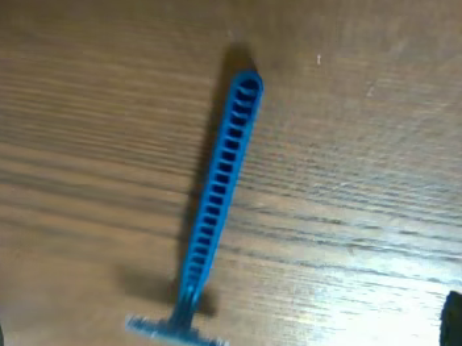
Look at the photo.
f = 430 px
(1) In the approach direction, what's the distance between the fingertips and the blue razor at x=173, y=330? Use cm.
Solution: 6.1 cm.
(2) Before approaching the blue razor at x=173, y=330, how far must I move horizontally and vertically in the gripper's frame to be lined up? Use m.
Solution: Move the gripper 0.014 m to the left and 0.064 m down.
